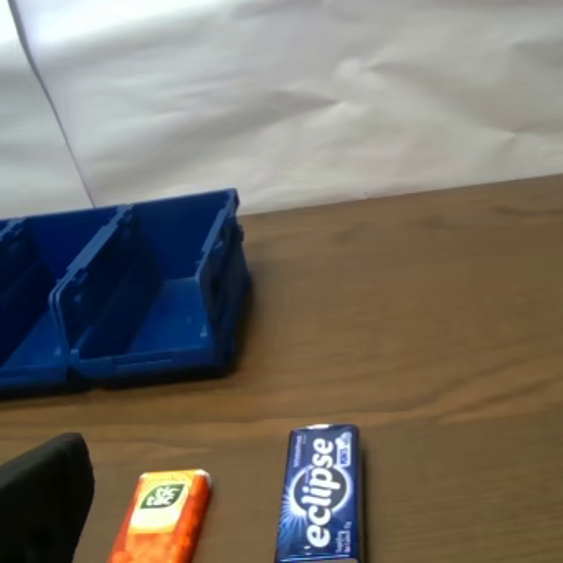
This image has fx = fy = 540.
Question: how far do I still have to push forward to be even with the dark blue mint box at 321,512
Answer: approximately 98 mm

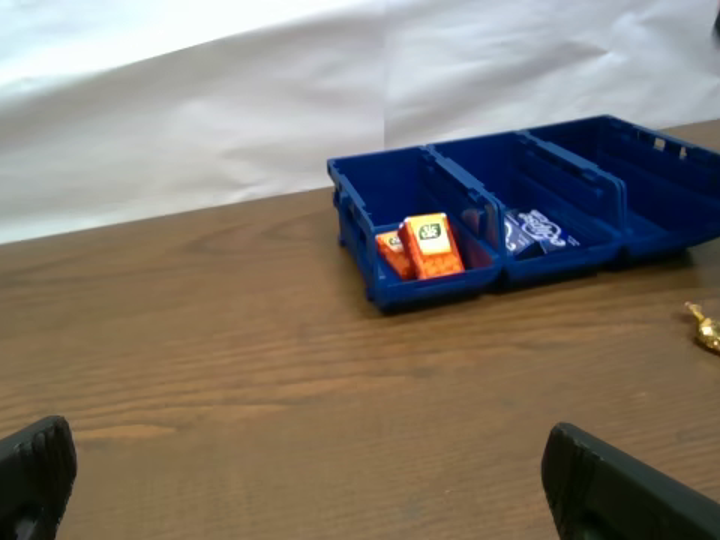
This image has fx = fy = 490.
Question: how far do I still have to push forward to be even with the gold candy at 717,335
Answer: approximately 214 mm

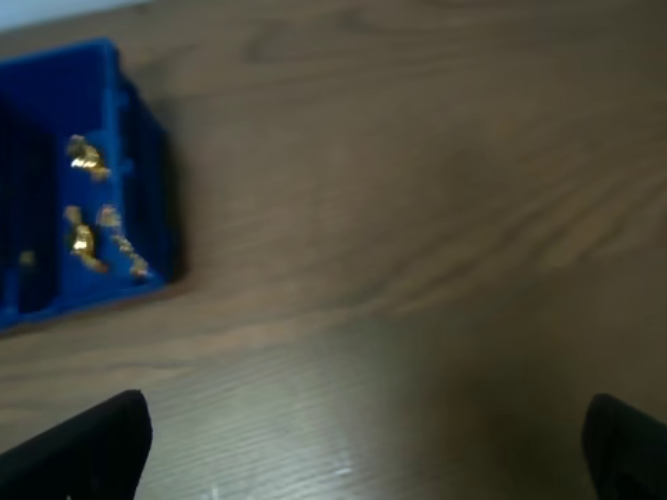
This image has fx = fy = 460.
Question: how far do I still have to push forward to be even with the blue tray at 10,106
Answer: approximately 259 mm

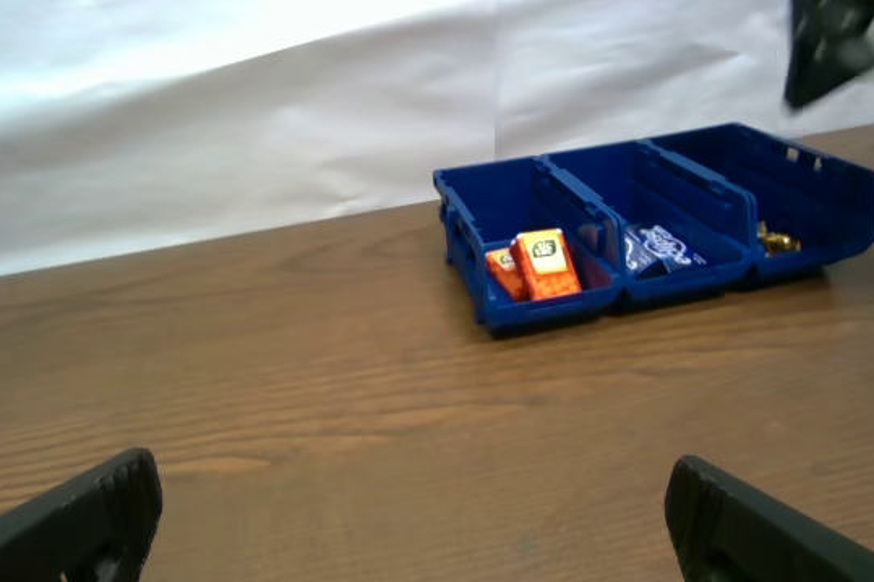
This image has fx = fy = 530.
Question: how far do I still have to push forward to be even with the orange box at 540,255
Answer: approximately 301 mm

